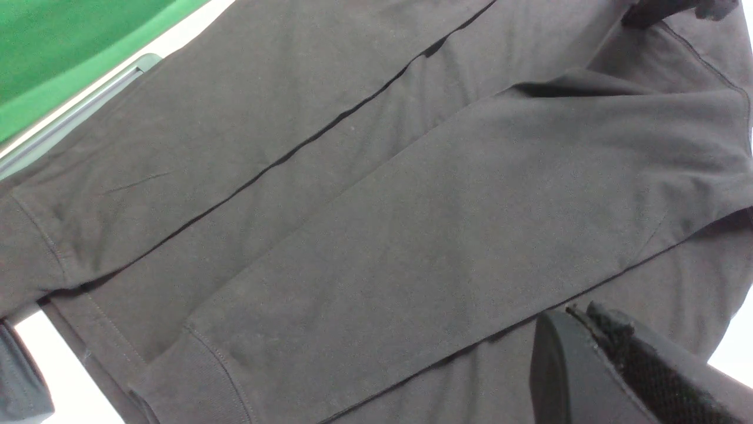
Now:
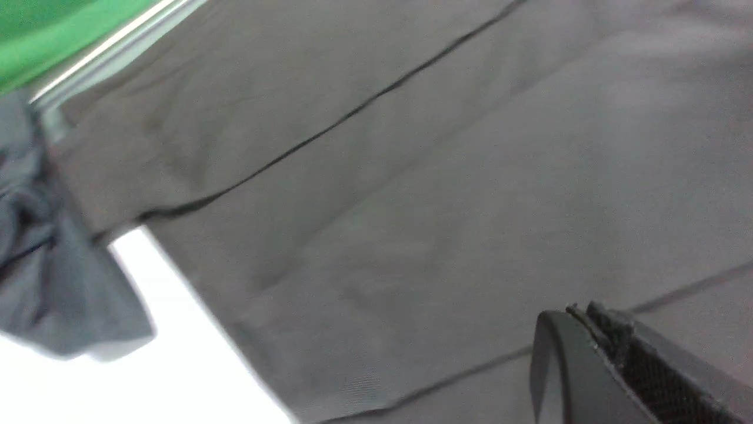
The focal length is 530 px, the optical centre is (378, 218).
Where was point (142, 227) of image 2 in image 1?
[43, 310]
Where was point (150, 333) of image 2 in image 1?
[49, 409]
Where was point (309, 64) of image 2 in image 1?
[205, 147]
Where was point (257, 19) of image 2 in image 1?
[160, 111]
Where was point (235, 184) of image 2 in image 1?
[132, 260]
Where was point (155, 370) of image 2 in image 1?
out of view
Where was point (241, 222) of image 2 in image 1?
[137, 294]
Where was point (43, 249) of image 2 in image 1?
out of view
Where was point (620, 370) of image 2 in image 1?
on the gripper
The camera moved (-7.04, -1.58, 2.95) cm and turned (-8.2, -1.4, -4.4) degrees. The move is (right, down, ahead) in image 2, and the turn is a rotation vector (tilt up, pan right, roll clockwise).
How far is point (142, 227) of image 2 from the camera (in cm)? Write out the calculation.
Same point in image 1: (43, 310)
Lens distortion: small
Corrected for the turn = (43, 310) rotated by (8.2, 1.4, 4.4) degrees = (61, 208)
Shift in x = 61 - 142 = -81 px
Pixels from centre = 61 - 378 = -317 px
Depth = (focal length * move right - pixels from centre * move ahead) / shift = (530 * (-7.04) - (-317) * 2.95) / (-81) = (-3731.2 - (-935.15)) / (-81) = -2796.05 / (-81) = 34.5 cm
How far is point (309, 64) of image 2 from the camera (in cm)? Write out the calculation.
Same point in image 1: (205, 147)
Lens distortion: small
Corrected for the turn = (205, 147) rotated by (8.2, 1.4, 4.4) degrees = (223, 56)
Shift in x = 223 - 309 = -86 px
Pixels from centre = 223 - 378 = -155 px
Depth = (focal length * move right - pixels from centre * move ahead) / shift = (530 * (-7.04) - (-155) * 2.95) / (-86) = (-3731.2 - (-457.25)) / (-86) = -3273.95 / (-86) = 38.1 cm
